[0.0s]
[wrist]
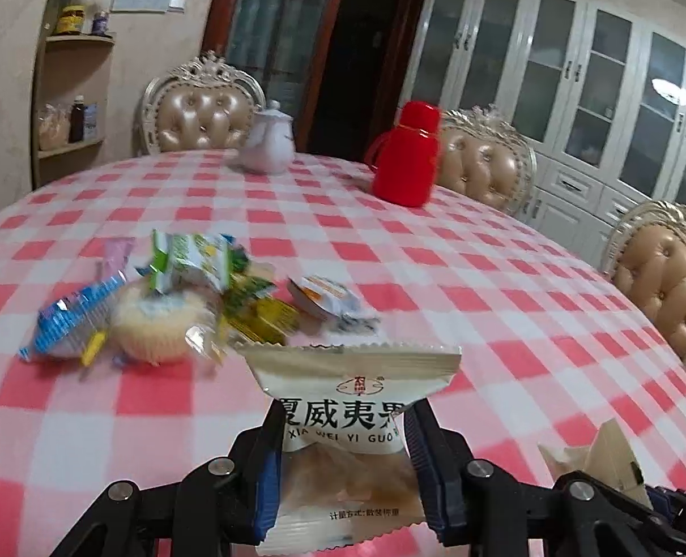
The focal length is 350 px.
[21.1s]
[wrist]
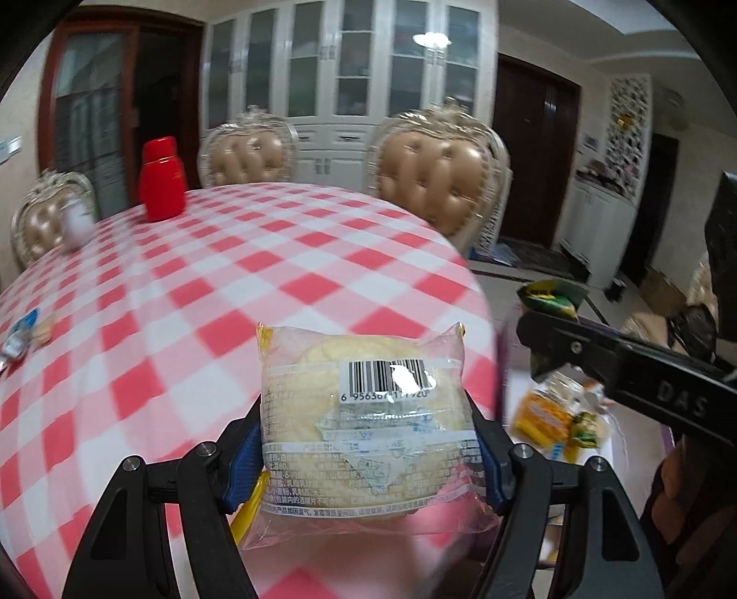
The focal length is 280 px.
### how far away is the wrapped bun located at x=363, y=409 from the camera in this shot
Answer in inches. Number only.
3.2

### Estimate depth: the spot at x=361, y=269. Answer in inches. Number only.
14.1

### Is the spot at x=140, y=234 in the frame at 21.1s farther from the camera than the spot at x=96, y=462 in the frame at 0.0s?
Yes

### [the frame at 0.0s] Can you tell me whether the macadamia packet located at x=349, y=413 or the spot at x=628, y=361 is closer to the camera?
macadamia packet located at x=349, y=413

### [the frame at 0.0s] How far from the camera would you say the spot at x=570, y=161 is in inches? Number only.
62.1

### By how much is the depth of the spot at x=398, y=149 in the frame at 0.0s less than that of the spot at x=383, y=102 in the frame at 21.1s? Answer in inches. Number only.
33.1

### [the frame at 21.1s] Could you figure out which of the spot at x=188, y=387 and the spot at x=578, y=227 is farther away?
spot at x=578, y=227

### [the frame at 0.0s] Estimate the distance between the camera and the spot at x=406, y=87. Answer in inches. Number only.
79.5

